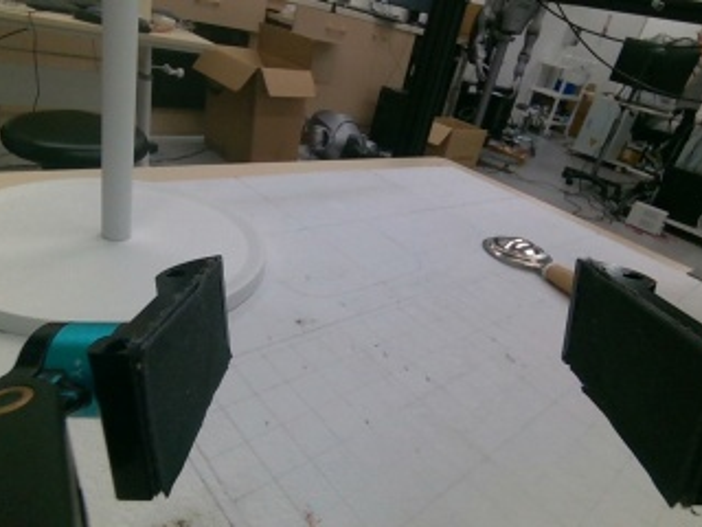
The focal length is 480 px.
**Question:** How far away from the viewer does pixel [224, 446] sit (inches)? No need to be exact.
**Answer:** approximately 9 inches

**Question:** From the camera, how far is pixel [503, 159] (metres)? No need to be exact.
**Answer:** approximately 3.71 metres

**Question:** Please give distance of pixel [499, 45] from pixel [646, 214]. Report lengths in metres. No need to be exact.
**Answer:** approximately 1.52 metres

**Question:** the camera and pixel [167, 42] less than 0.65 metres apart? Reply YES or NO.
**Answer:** NO

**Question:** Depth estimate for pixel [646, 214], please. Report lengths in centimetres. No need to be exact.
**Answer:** approximately 295 centimetres

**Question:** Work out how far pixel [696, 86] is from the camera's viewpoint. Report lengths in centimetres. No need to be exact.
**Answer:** approximately 331 centimetres

